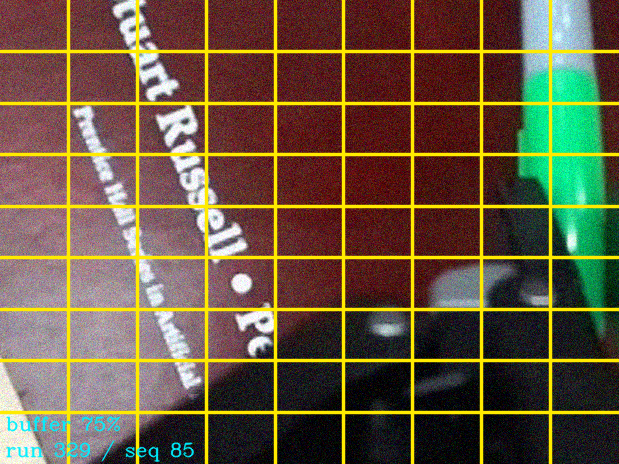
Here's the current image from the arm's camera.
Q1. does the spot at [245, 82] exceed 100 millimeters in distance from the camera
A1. yes

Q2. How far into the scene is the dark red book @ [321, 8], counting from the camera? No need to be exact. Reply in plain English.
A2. The range from the camera to the dark red book @ [321, 8] is 221 millimeters.

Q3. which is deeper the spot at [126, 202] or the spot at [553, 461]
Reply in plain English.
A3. Comparing the spot at [126, 202] with the spot at [553, 461], the object at greater depth is the spot at [126, 202].

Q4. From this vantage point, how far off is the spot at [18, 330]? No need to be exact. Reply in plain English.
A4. From the viewpoint of this photo, the spot at [18, 330] is 229 millimeters away.

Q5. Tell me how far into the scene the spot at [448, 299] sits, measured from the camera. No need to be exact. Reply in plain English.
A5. From the look of it, the spot at [448, 299] is 136 millimeters from the camera.

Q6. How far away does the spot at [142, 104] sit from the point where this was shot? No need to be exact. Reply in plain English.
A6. The depth of the spot at [142, 104] is 223 millimeters.

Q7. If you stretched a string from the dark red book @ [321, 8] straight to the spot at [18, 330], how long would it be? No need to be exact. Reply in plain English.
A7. The spot at [18, 330] lies at a distance from the dark red book @ [321, 8] of about 91 millimeters.

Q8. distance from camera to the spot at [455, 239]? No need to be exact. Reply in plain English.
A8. From the look of it, the spot at [455, 239] is 228 millimeters from the camera.

